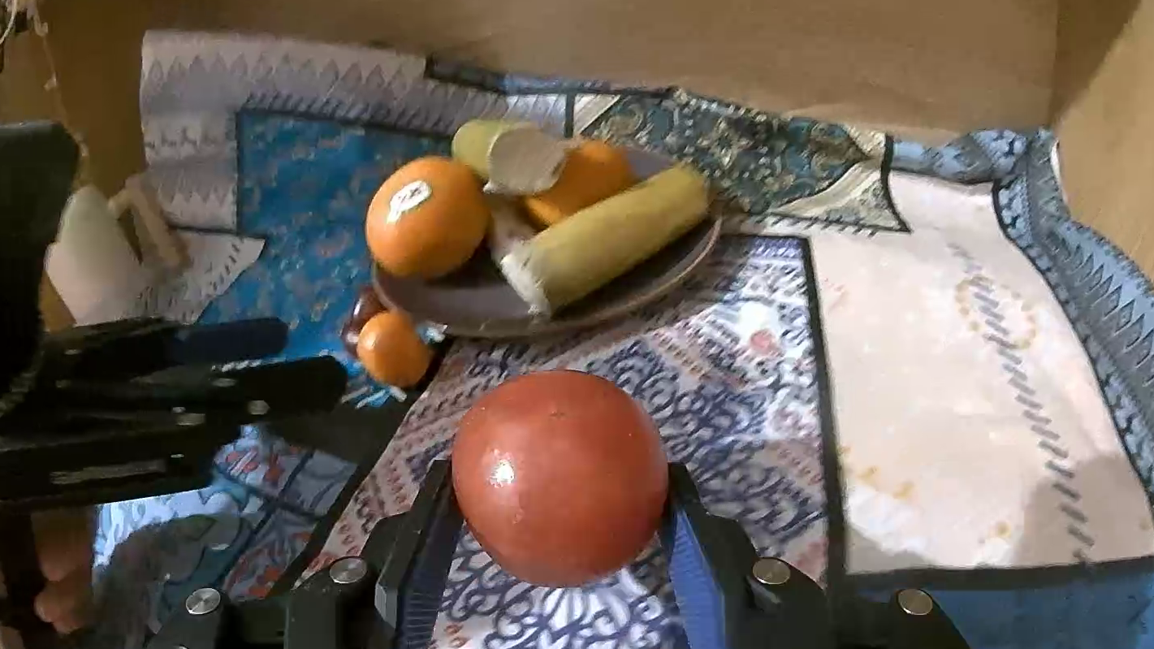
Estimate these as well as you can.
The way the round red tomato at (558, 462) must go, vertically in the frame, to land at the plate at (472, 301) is up.
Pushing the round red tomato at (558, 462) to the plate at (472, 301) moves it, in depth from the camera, farther
